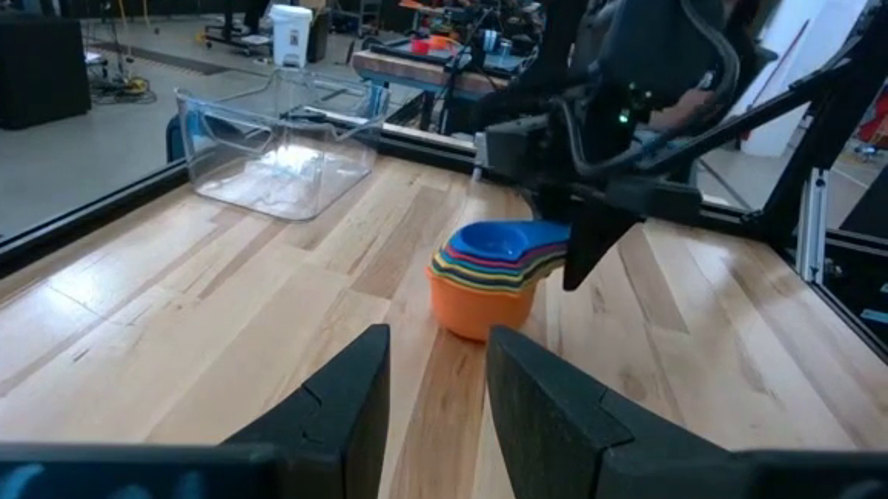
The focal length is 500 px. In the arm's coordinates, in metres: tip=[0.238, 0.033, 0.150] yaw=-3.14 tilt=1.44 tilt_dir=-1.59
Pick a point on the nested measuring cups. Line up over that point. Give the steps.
Nested measuring cups: at (489, 277)
Spot straight below the gripper: below the picture
Error right in the picture ≈ 0.065 m
Error up in the picture ≈ 0.217 m
Picture right, in the arm's axes = (cos(yaw), sin(yaw)) = (cos(-3.14), sin(-3.14)) = (-1.000, -0.002)
Picture up, in the arm's axes = (-sin(yaw), cos(yaw)) = (0.002, -1.000)
Move = error right × picture right + error up × picture up = 0.065 × (-1.000, -0.002) + 0.217 × (0.002, -1.000) = (-0.065, -0.217) m
Goal = tip + move = (0.238, 0.033) + (-0.065, -0.217) = (0.173, -0.184) m
Length of the move = √((-0.065)² + (-0.217)²) = 0.227 m
Lined up to begin with (within 0.02 m)? 0.227 ≥ 0.02, so no
